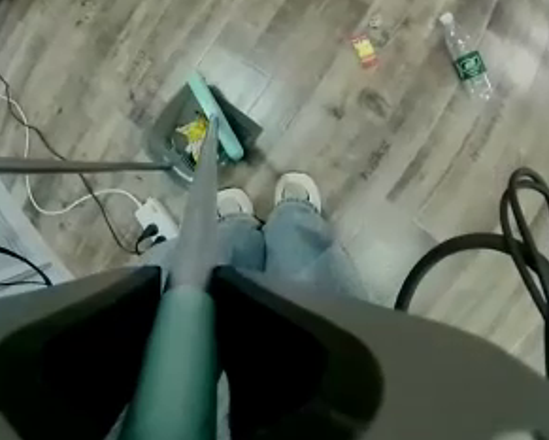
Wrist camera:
[request] Find a power strip and give the pixel.
[reply] (148, 216)
[request] Any small yellow wrapper in view? Write 1 for yes and 0 for no.
[reply] 1
[request] Is a dark dustpan in the frame? Write 1 for yes and 0 for no.
[reply] 1
